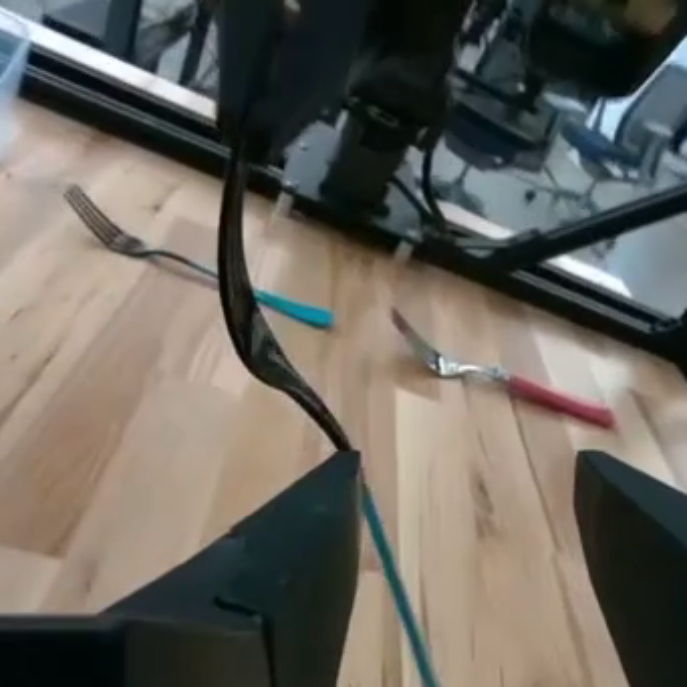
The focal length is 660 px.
How much more must the gripper move forward for its fingers to be level with the red-handled fork seen at (526,389)? 34.0cm.
left/right distance from the fingertips to the red-handled fork seen at (526,389) Right by 6.7cm.
